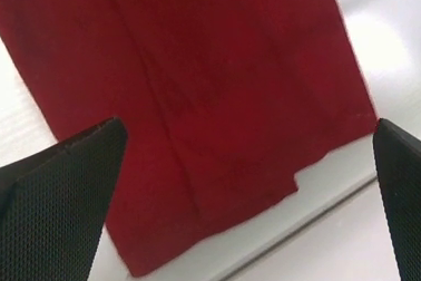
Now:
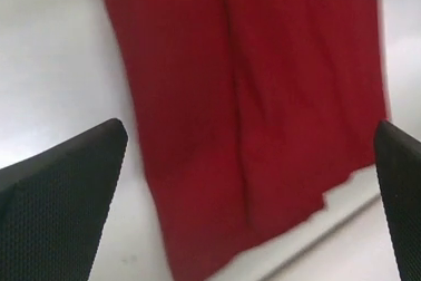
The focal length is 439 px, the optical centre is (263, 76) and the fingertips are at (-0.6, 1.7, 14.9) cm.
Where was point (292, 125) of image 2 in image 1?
[232, 109]
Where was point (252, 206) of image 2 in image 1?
[198, 194]
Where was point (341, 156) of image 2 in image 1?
[310, 137]
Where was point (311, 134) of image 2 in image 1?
[260, 116]
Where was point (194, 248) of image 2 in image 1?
[140, 236]
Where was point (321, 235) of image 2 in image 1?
[305, 220]
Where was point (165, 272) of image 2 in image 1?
[117, 259]
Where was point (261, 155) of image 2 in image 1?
[198, 143]
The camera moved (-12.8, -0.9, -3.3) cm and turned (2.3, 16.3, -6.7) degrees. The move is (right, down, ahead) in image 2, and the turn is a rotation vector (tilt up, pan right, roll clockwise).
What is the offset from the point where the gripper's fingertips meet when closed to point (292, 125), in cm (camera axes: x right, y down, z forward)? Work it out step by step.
Match in image 1: (232, 109)
Lens distortion: small
Without the rotation = (232, 109) rotated by (-2.3, -16.3, 6.7) degrees = (95, 118)
Shift in x = 95 - 292 = -197 px
Pixels from centre = 95 - 263 = -168 px
Depth = (focal length · move right - pixels from centre · move ahead) / shift = (439 · (-12.8) - (-168) · (-3.3)) / (-197) = (-5619.2 - 554.4) / (-197) = -6173.6 / (-197) = 31.3 cm
Right of the camera = (x - centre x) · depth / focal length = (292 - 263) · 31.3 / 439 = 2.1 cm
Down from the camera = (y - centre y) · depth / focal length = (125 - 76) · 31.3 / 439 = 3.5 cm
From the fingertips = (right, down, depth) - fingertips = (2.1, 3.5, 31.3) - (-0.6, 1.7, 14.9) = (2.7, 1.8, 16.4) cm
Is that point where the fingertips would close? no
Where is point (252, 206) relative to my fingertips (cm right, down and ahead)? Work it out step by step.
Match in image 1: (198, 194)
Lens distortion: small
Without the rotation = (198, 194) rotated by (-2.3, -16.3, 6.7) degrees = (43, 208)
Shift in x = 43 - 252 = -209 px
Pixels from centre = 43 - 263 = -220 px
Depth = (focal length · move right - pixels from centre · move ahead) / shift = (439 · (-12.8) - (-220) · (-3.3)) / (-209) = (-5619.2 - 726) / (-209) = -6345.2 / (-209) = 30.4 cm
Right of the camera = (x - centre x) · depth / focal length = (252 - 263) · 30.4 / 439 = -0.8 cm
Down from the camera = (y - centre y) · depth / focal length = (206 - 76) · 30.4 / 439 = 9.0 cm
From the fingertips = (right, down, depth) - fingertips = (-0.8, 9.0, 30.4) - (-0.6, 1.7, 14.9) = (-0.2, 7.3, 15.5) cm
Is that point where the fingertips would close? no
